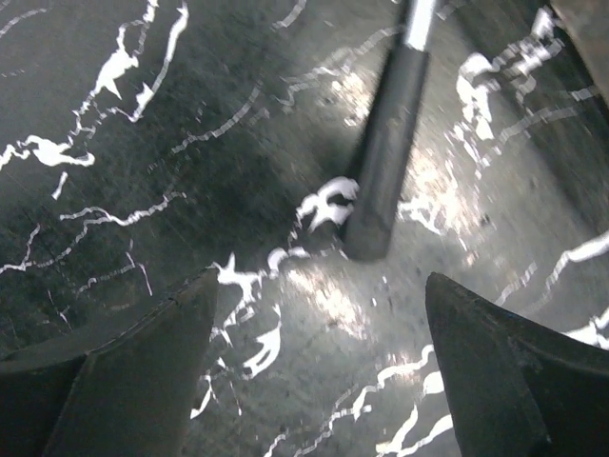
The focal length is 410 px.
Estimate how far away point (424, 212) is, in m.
0.172
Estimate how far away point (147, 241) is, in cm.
16.3
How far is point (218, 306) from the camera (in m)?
0.176
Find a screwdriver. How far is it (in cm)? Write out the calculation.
Location: (396, 104)
Endpoints: (366, 124), (413, 134)
Apparent size = sqrt((413 - 366)^2 + (134 - 124)^2) = 48 px
Physical size: about 1.9 cm
Distance = focal length * physical size / apparent size = 410 * 1.9 / 48 = 16.2 cm
